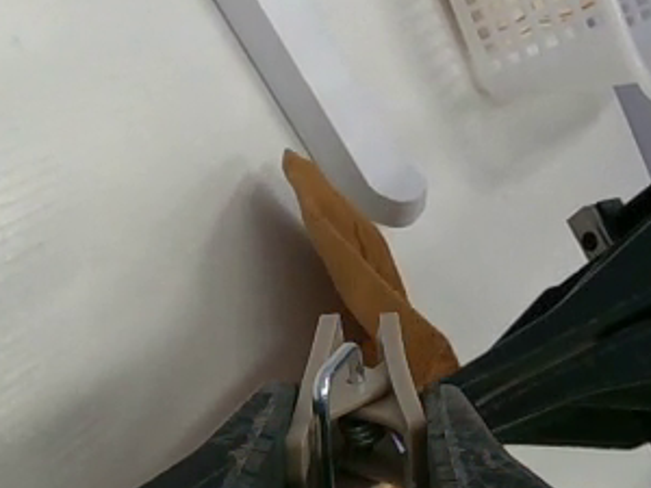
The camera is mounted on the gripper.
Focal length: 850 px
Query: ok so the spot at (x=248, y=380) and the clip located at (x=356, y=389), which one is further away from the camera in this shot
Result: The spot at (x=248, y=380) lies farther out.
Query: Report the depth value at the spot at (x=610, y=406). Round it.
Result: It's about 21 cm away.
Query: Could you work out the distance between the spot at (x=610, y=406) and the clip located at (x=356, y=389)? Round it.
Result: 10 cm
Query: Could you estimate how far the spot at (x=55, y=198) is from the camera? Round it.
Result: The camera is 27 cm from the spot at (x=55, y=198).
Query: Determine whether the spot at (x=458, y=72) is positioned at a distance of less than 70 cm from the camera. Return a boolean.
Result: True
Query: Which is farther from the spot the photo was taken from, the spot at (x=630, y=291) or the spot at (x=372, y=98)?
Result: I'd go with the spot at (x=372, y=98).
